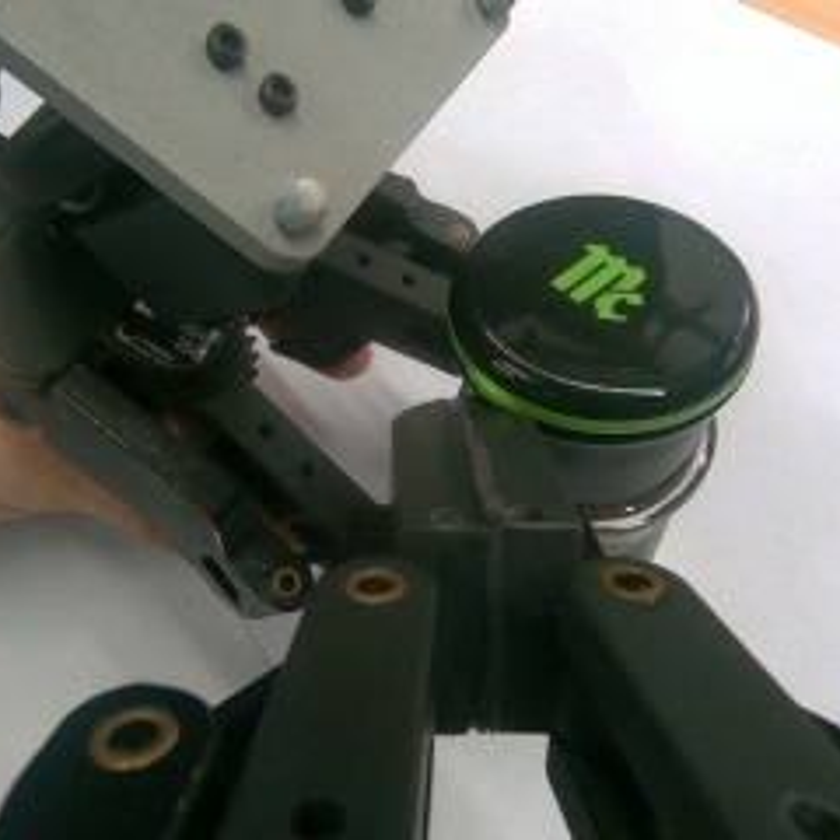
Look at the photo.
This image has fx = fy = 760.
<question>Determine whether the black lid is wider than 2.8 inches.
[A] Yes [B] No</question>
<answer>[B]</answer>
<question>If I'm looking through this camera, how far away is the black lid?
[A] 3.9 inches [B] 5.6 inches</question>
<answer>[A]</answer>
